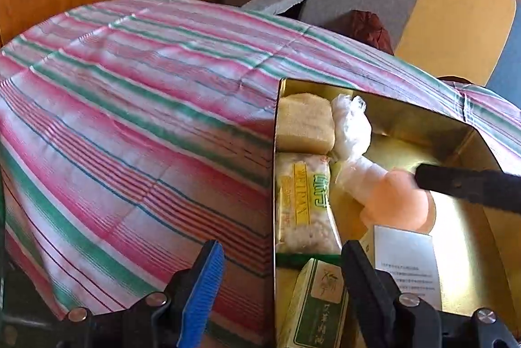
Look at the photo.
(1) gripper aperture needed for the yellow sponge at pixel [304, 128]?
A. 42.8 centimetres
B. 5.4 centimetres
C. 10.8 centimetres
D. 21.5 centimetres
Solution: B.
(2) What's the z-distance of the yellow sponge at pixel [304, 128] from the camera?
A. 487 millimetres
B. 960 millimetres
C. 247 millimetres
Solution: C.
